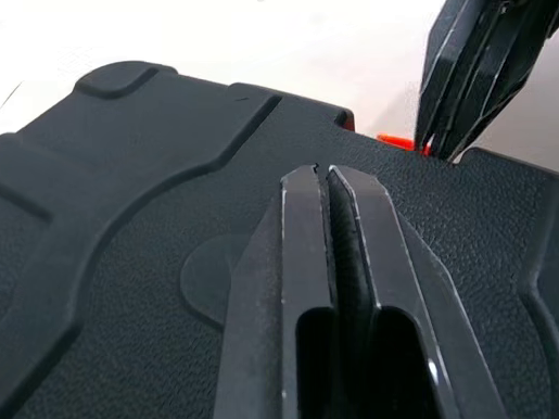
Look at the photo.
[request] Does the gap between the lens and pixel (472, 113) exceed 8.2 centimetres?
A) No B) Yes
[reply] B
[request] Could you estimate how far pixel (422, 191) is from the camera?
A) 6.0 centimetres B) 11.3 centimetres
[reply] B
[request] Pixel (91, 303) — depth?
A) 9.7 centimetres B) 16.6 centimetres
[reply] A
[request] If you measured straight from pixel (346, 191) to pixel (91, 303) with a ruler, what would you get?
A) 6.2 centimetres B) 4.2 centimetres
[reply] A
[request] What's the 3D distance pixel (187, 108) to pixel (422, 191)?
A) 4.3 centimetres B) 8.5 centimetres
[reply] B
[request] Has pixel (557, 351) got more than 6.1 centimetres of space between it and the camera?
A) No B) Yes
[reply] B
